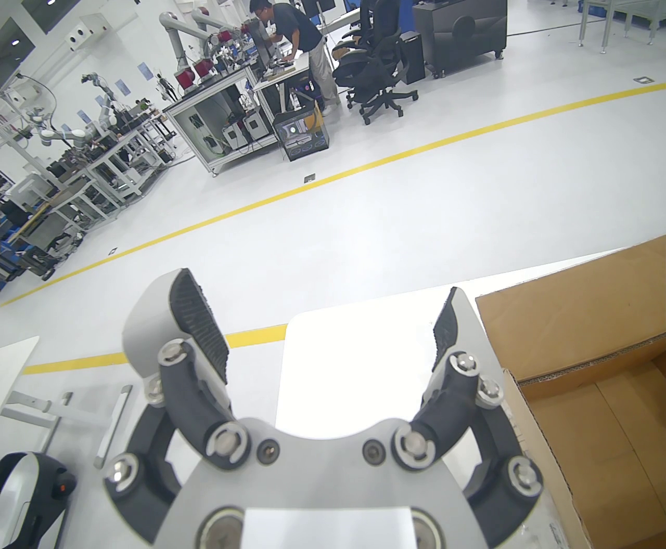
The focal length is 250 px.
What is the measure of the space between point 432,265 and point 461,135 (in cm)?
138.1

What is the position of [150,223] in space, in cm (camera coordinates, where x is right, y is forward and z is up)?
(-226.5, 315.5, 71.1)

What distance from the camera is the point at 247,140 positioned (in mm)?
2989

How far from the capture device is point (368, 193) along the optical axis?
194.2cm

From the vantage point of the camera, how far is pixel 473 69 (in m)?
2.692

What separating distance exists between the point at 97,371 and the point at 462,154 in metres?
3.270

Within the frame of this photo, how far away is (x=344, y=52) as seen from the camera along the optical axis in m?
2.507

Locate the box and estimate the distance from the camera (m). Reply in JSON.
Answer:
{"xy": [573, 338], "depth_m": 0.291}

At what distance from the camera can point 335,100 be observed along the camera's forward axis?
327.3 centimetres

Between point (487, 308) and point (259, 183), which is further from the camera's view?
point (259, 183)

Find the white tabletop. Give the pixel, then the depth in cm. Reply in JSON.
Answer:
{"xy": [363, 354], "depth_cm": 56.6}

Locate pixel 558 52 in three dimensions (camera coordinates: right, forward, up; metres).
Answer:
(2.617, 2.385, 2.518)

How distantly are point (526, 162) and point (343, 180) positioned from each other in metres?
1.326

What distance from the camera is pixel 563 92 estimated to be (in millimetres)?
1897

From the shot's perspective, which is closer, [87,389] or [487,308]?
[487,308]

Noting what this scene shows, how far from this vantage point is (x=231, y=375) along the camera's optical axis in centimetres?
138.5

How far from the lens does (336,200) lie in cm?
201.9

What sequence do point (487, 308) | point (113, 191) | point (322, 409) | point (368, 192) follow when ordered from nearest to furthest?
point (487, 308)
point (322, 409)
point (368, 192)
point (113, 191)

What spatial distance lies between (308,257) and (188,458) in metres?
1.318
